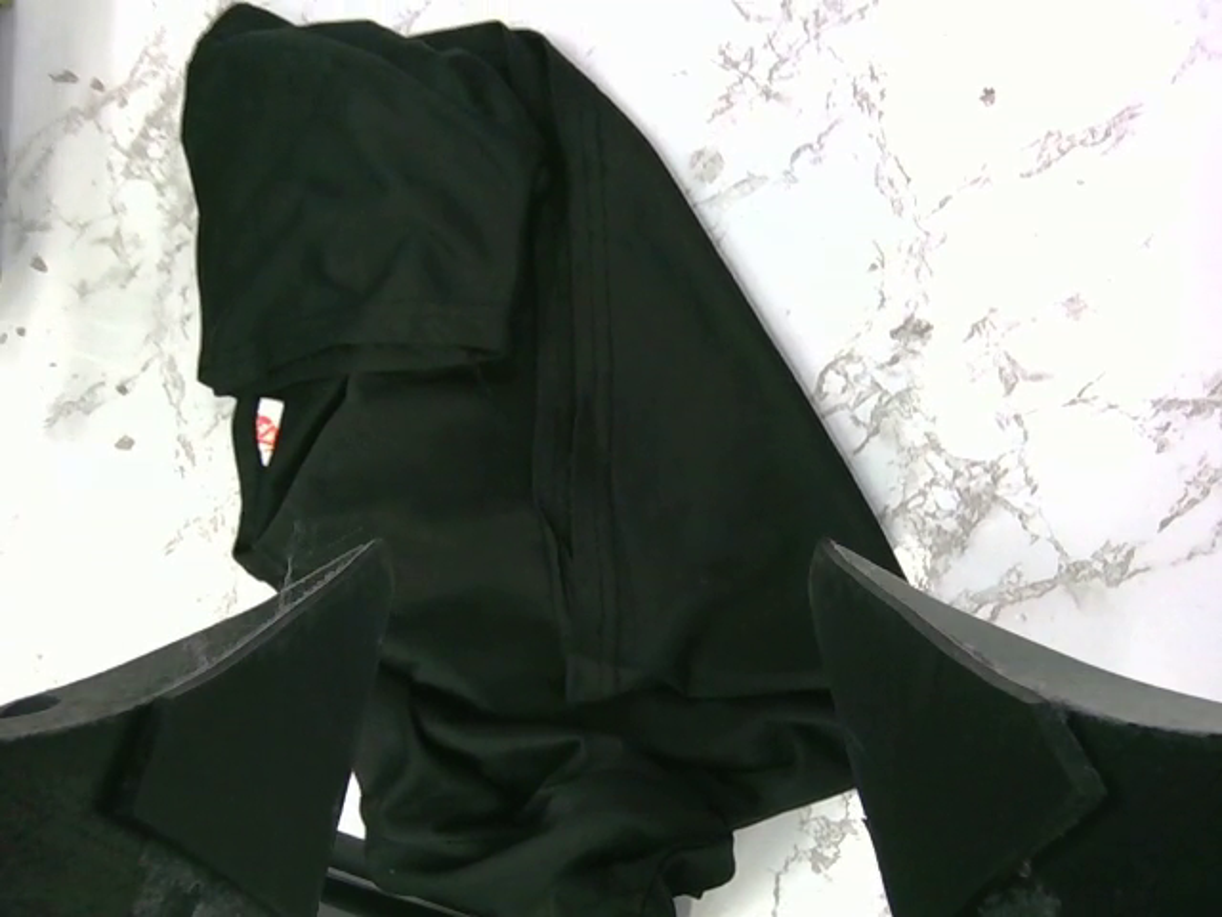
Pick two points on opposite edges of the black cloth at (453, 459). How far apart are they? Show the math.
Physical span ~ 22.2 cm
Opposite edges: (235, 554), (761, 326)
Apparent span = sqrt((761 - 235)**2 + (554 - 326)**2) = 573 px
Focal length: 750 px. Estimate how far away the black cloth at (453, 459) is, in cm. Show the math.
Distance from the camera = focal length * physical span / apparent span = 750 * 22.2 / 573 = 29.1 cm
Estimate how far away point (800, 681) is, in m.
0.245
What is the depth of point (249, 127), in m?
0.291
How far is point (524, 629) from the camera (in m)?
0.271
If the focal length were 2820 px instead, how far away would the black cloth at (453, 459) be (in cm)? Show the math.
Distance from the camera = focal length * physical span / apparent span = 2820 * 22.2 / 573 = 109.3 cm
